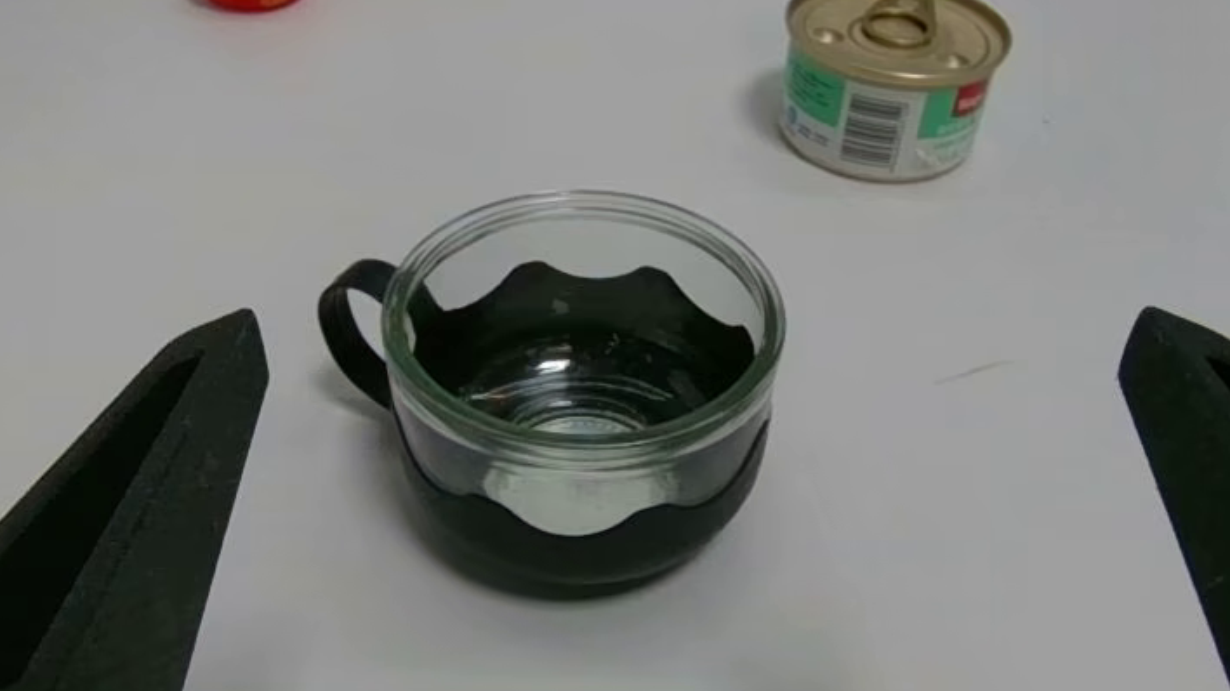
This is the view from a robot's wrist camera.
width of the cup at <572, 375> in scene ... 7.8 cm
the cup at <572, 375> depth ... 25.6 cm
